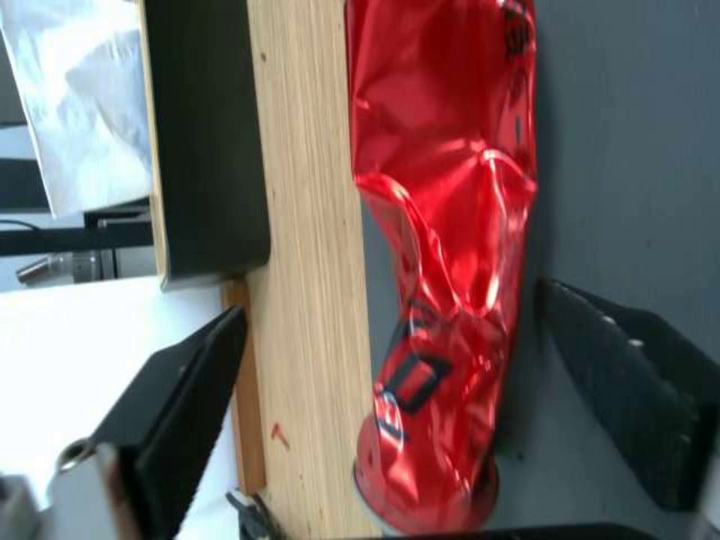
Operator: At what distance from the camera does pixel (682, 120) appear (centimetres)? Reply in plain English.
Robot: That's 9.9 cm.
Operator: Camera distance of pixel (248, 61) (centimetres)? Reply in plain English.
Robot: 28.6 cm or so.
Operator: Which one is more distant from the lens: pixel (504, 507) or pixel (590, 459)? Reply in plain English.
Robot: Farther: pixel (504, 507)
